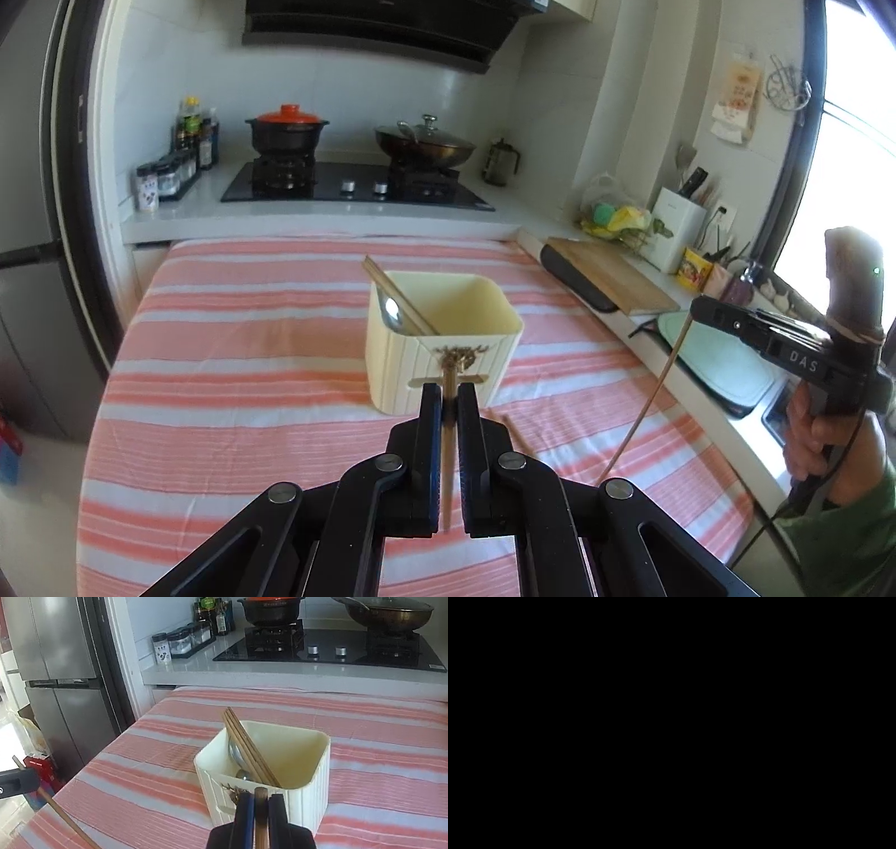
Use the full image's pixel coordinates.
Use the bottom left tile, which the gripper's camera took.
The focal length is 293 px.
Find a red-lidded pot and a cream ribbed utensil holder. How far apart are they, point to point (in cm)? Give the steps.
Red-lidded pot: pixel (271, 604), depth ≈ 94.4 cm
Cream ribbed utensil holder: pixel (303, 801), depth ≈ 32.5 cm
Offset in the image plane ≈ 49.6 cm
Depth offset = 94.4 − 32.5 = 61.9 cm
Straight-line distance = √(offset in the image plane² + depth offset²) = √(49.6² + 61.9²) = 79.3 cm
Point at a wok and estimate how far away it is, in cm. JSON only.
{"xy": [387, 609], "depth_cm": 76.5}
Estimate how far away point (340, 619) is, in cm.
120.7
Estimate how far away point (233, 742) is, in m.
0.439
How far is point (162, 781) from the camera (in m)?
0.530
